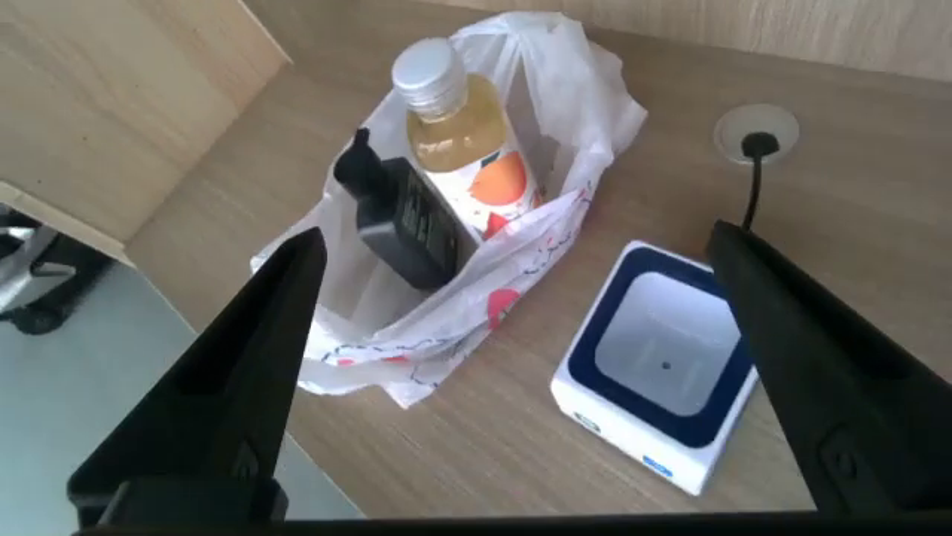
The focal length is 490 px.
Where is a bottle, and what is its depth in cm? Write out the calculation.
Position in the image: (464, 146)
Opposite edges: (416, 43), (505, 222)
Apparent size = sqrt((505 - 416)^2 + (222 - 43)^2) = 200 px
True size ≈ 13.3 cm
Distance = focal length * true size / apparent size = 490 * 13.3 / 200 = 32.6 cm
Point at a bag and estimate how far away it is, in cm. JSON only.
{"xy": [394, 335], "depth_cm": 33.8}
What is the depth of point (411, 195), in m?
0.367
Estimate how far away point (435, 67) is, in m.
0.279
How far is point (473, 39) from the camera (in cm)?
43.5
